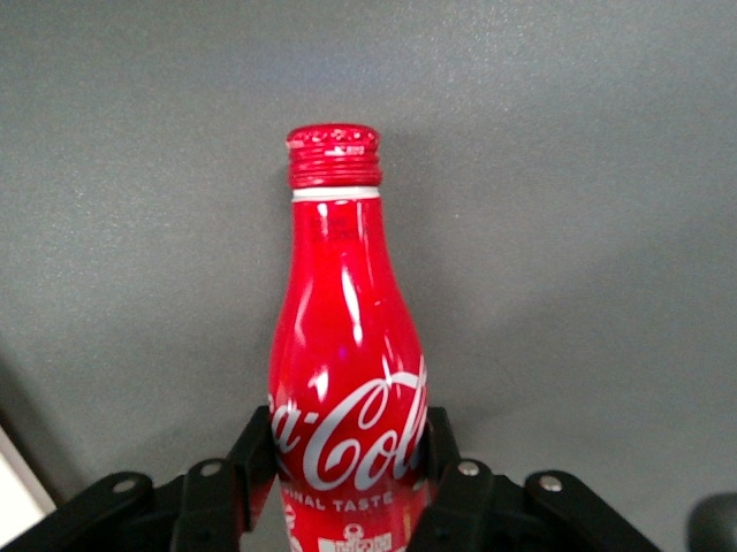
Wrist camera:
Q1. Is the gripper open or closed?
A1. Closed around a bottle

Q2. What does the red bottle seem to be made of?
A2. Metal, probably aluminium

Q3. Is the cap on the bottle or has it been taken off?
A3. On the bottle

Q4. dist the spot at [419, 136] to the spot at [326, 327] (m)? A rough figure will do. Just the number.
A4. 0.08

